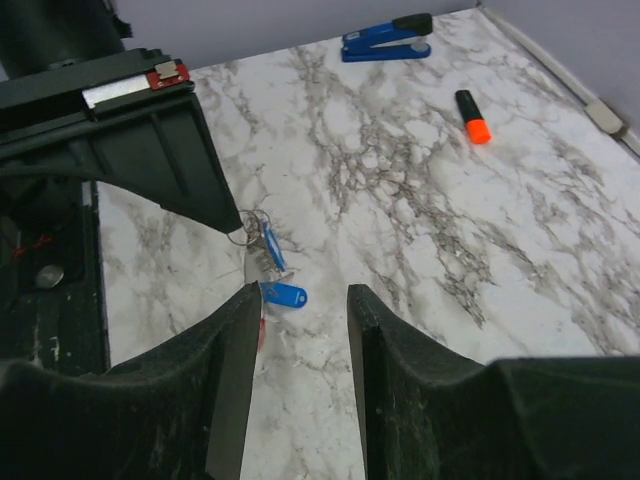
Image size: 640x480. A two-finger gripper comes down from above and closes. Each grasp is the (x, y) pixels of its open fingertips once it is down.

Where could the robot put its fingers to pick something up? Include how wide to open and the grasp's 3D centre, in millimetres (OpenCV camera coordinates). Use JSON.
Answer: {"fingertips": [[280, 315], [291, 278]], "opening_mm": 46, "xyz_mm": [-39, 60, 433]}

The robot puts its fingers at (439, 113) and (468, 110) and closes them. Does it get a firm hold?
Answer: No

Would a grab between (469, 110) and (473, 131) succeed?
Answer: No

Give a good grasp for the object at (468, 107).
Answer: [[451, 128], [493, 122]]

